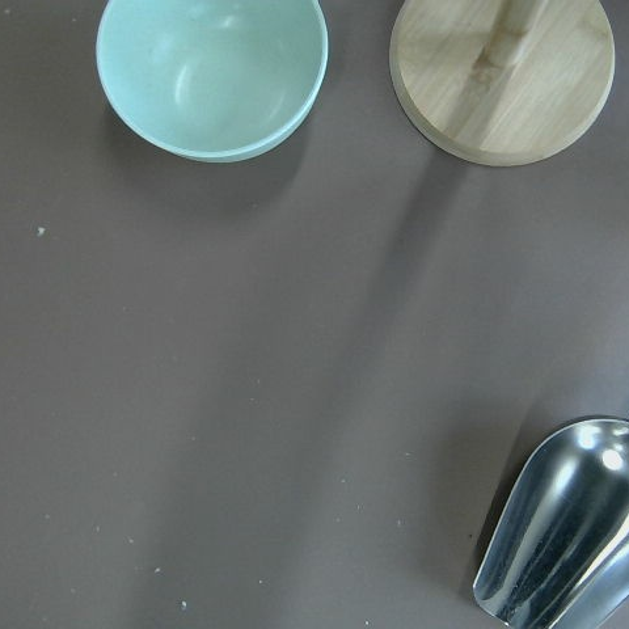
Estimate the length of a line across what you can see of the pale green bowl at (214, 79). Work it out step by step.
Physical span ≈ 12.7 cm
Opposite edges: (101, 80), (321, 80)
Span in the image = 321 - 101 = 220 px
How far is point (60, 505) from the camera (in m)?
0.379
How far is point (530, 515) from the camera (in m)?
0.358
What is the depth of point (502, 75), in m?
0.398
